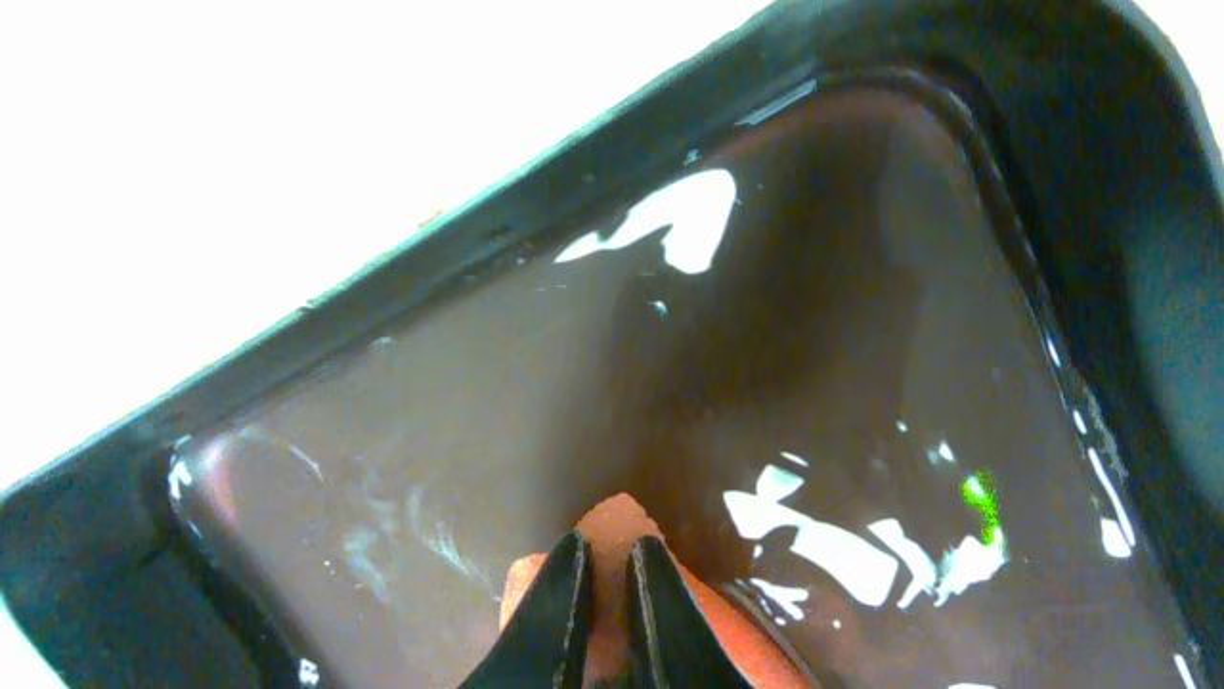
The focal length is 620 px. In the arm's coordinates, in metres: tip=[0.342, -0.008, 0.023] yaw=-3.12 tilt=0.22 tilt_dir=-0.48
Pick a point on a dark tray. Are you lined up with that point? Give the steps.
Dark tray: pixel (184, 638)
Where the gripper would land: (629, 490)
Error right in the picture ≈ -0.096 m
Error up in the picture ≈ -0.042 m
Picture right, in the arm's axes = (cos(yaw), sin(yaw)) = (cos(-3.12), sin(-3.12)) = (-1.000, -0.022)
Picture up, in the arm's axes = (-sin(yaw), cos(yaw)) = (0.022, -1.000)
Move = error right × picture right + error up × picture up = -0.096 × (-1.000, -0.022) + (-0.042) × (0.022, -1.000) = (0.095, 0.044) m
New position = tip + move = (0.342, -0.008) + (0.095, 0.044) = (0.437, 0.036) m
Length of the move = √(0.095² + 0.044²) = 0.105 m
Lined up (within 0.02 m)? 0.105 ≥ 0.02, so no
